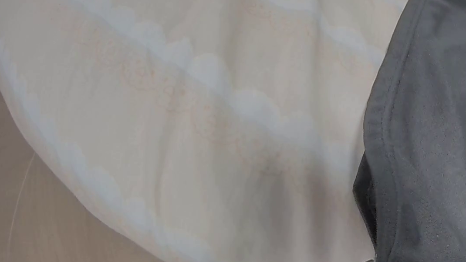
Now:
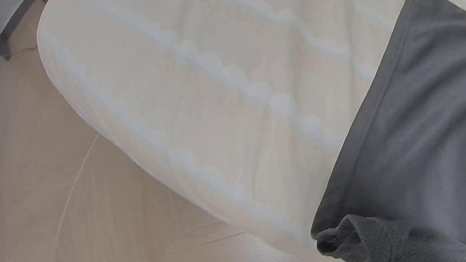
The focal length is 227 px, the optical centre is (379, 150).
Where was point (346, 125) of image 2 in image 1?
[306, 105]
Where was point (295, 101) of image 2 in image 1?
[227, 67]
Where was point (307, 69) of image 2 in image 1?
[252, 26]
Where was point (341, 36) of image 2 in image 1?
out of view
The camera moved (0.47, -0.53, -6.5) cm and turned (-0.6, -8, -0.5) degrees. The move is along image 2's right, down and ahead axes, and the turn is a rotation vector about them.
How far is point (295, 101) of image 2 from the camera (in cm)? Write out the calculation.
In image 1: (227, 67)
Lens distortion: too large to triangulate
Estimated depth ≈ 17.4 cm
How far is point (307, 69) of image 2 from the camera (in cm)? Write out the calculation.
In image 1: (252, 26)
Lens distortion: too large to triangulate
Estimated depth ≈ 18.6 cm
